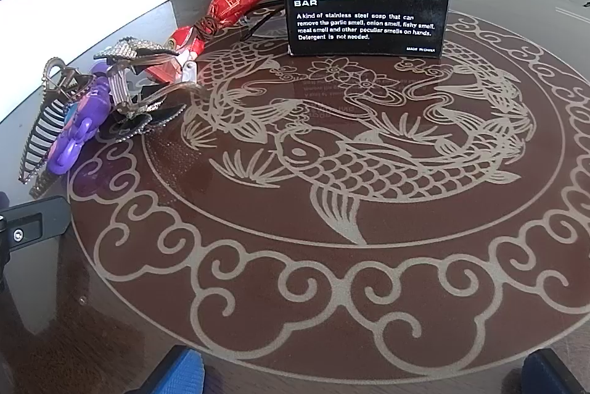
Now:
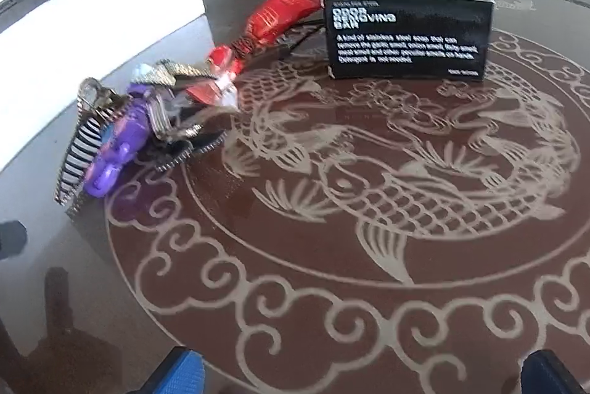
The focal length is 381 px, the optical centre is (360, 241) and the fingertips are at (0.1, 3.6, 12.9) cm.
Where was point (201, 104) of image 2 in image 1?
[162, 82]
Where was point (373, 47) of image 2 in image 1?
[331, 25]
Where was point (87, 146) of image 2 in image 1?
[51, 127]
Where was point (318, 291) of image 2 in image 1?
[271, 253]
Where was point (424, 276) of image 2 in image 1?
[377, 237]
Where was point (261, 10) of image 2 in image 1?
out of view
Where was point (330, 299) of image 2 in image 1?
[283, 260]
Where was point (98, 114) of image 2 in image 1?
[62, 94]
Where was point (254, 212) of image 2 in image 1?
[211, 182]
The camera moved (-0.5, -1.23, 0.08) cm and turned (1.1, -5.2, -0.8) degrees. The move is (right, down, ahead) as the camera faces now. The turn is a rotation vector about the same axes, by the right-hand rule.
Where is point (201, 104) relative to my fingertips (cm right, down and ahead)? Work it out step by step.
Same point in image 1: (162, 82)
Lens distortion: too large to triangulate
Depth ≈ 21.6 cm
Right of the camera ≈ -10.2 cm
Down from the camera ≈ -8.7 cm
From the fingertips = (right, down, depth) - fingertips = (-10.2, -8.7, 21.6) - (0.1, 3.6, 12.9) = (-10.3, -12.3, 8.7) cm
Between the fingers? no
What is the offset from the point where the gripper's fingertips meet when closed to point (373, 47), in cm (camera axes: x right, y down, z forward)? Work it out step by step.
Same point in image 1: (331, 25)
Lens distortion: too large to triangulate
Depth ≈ 22.5 cm
Right of the camera ≈ 0.8 cm
Down from the camera ≈ -12.6 cm
From the fingertips = (right, down, depth) - fingertips = (0.8, -12.6, 22.5) - (0.1, 3.6, 12.9) = (0.7, -16.2, 9.6) cm
Between the fingers? no
